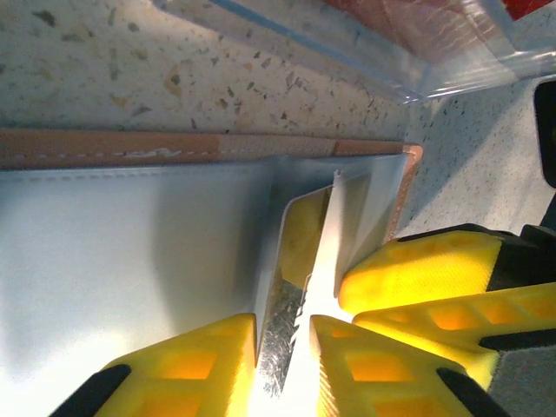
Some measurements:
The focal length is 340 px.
Input: Check whether the distance from the camera to the point at (x=215, y=270) exceeds 5 cm.
Output: yes
Input: depth from camera for the dark silvery credit card at (x=282, y=339)
Answer in a sentence.
Output: The depth of the dark silvery credit card at (x=282, y=339) is 11 cm.
Input: In this photo, does the point at (x=70, y=208) lie less than 3 cm from the point the shot was taken from?
Output: no
Input: Quick one: depth of the point at (x=380, y=218)? Answer in a sentence.
Output: The distance from the camera to the point at (x=380, y=218) comes out to 13 cm.
